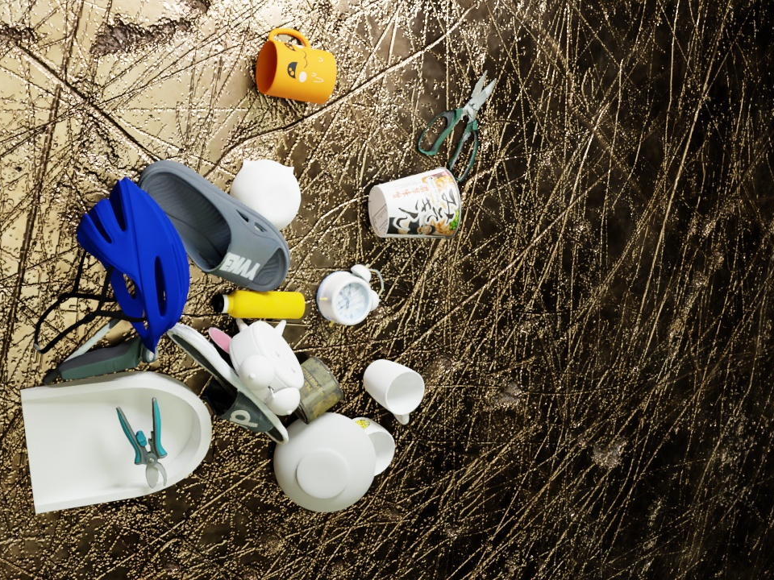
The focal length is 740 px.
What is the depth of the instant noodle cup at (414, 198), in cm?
124.2
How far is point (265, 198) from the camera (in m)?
1.112
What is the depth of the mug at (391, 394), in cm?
132.3
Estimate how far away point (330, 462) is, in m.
1.215
